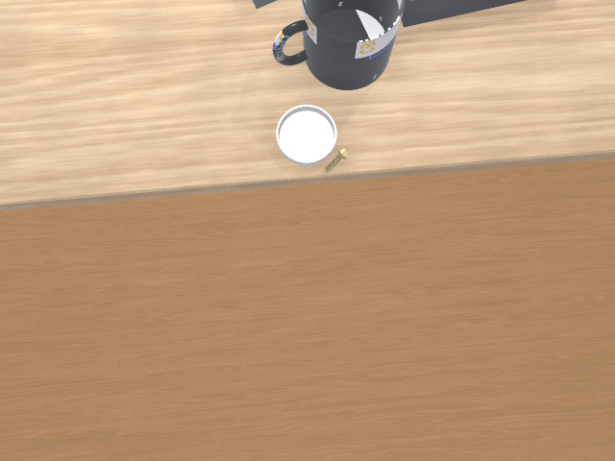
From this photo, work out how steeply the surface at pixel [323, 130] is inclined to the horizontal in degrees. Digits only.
0
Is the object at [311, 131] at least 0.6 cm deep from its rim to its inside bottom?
yes
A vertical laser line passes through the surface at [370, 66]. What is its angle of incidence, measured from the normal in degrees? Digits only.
89
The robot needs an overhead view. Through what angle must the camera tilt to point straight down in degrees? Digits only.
11
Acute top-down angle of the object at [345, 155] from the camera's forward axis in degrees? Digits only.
44
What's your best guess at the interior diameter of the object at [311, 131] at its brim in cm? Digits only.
5.6
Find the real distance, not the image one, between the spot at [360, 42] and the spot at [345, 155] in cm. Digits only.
13.0
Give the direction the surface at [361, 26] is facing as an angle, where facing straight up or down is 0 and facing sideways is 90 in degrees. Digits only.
0
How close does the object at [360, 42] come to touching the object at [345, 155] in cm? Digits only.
6.3
